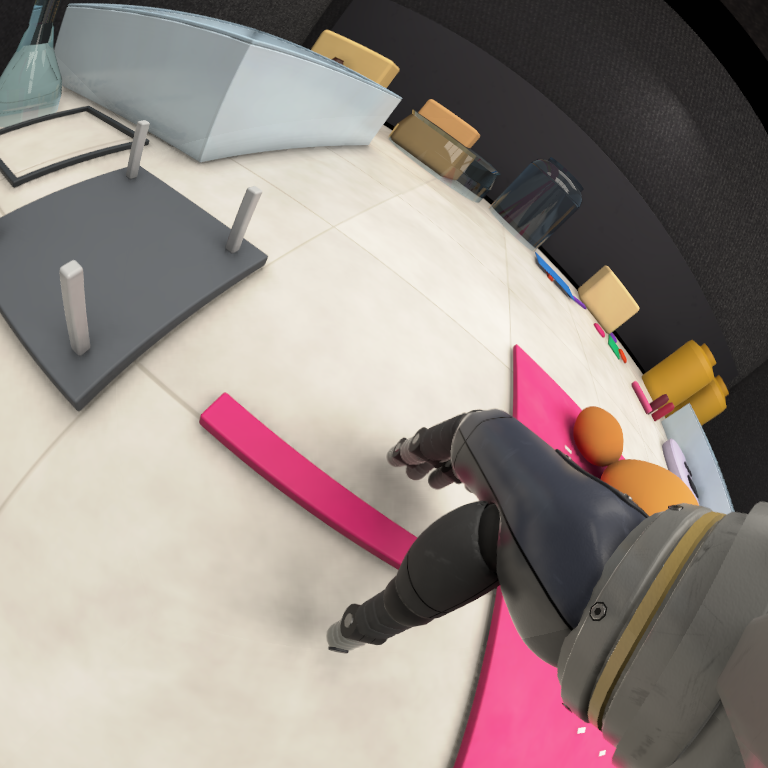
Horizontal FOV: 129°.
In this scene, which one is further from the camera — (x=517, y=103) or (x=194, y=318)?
(x=517, y=103)

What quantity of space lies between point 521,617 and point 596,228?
1.853 meters

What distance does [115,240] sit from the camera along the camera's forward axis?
184mm

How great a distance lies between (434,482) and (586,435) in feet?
0.964

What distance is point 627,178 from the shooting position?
1189 mm

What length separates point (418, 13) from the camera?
918 millimetres

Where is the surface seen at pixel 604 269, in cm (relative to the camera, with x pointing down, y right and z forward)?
(-50.9, 98.0, 123.9)

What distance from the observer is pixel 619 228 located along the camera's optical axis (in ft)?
4.288

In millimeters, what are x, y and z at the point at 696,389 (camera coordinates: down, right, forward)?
(27, 1521, 1169)

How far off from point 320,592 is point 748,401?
2792 millimetres

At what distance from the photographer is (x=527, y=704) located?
0.528ft

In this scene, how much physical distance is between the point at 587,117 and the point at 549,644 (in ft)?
6.357

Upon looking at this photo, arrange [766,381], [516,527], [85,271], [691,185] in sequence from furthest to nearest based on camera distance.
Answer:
[766,381] > [691,185] > [85,271] > [516,527]

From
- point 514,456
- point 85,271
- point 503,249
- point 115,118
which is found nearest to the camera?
point 514,456

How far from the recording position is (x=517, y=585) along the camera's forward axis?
6.7 centimetres

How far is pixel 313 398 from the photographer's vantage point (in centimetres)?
23.6

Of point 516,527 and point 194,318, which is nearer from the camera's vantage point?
point 516,527

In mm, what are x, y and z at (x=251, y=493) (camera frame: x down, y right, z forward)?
(61, -74, 175)

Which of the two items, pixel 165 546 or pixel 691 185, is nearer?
pixel 165 546

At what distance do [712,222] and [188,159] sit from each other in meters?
2.263

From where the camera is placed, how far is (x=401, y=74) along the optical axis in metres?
1.164

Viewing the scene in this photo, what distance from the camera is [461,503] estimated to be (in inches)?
10.21

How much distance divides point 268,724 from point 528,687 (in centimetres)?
19.3
